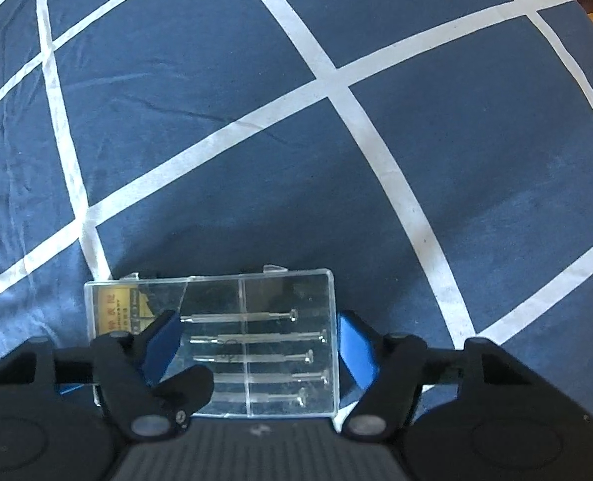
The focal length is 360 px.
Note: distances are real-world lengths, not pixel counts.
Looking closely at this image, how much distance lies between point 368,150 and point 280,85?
2.24 inches

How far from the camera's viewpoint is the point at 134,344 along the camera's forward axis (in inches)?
3.59

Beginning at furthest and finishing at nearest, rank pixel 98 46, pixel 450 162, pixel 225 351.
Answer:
pixel 98 46 > pixel 450 162 > pixel 225 351

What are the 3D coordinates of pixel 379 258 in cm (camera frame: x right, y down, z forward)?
(3.8, 0.8, 16.6)

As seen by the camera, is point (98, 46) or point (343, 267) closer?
point (343, 267)

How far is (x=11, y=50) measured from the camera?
8.32 inches

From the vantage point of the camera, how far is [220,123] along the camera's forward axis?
0.592ft

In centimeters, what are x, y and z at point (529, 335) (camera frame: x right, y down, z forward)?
(11.9, 4.8, 15.4)

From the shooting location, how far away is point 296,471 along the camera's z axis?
46 millimetres

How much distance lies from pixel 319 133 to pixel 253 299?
0.086 m

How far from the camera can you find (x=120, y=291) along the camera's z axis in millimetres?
169

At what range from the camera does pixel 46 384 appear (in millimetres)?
60

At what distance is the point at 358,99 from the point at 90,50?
0.597ft

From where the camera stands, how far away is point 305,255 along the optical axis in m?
0.170

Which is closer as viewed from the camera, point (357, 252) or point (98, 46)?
point (357, 252)

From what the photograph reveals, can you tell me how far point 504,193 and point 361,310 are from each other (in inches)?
3.63

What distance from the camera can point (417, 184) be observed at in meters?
0.167

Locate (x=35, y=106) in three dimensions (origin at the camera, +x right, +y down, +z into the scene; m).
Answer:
(-0.182, -0.095, 0.199)

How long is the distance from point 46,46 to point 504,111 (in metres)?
0.315

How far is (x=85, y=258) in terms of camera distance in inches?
7.17

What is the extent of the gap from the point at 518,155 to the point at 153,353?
0.611 feet

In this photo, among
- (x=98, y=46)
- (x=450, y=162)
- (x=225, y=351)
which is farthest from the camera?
(x=98, y=46)

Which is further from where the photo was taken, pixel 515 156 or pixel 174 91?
pixel 174 91
